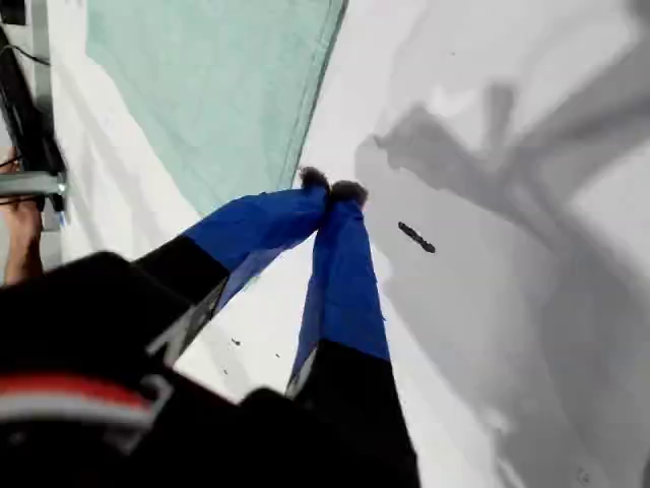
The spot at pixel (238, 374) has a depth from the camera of 317 mm.
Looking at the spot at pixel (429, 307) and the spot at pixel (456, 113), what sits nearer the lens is the spot at pixel (456, 113).
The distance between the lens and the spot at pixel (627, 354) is 133 mm.
